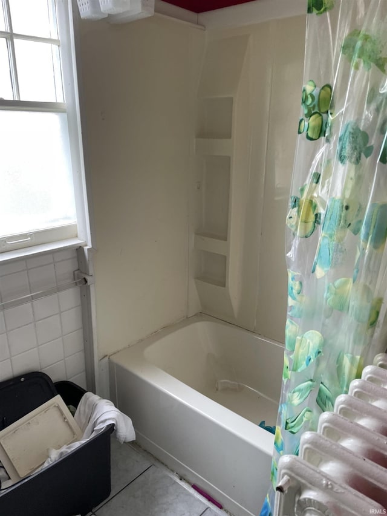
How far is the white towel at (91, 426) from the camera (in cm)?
155.7
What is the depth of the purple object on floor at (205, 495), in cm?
158.6
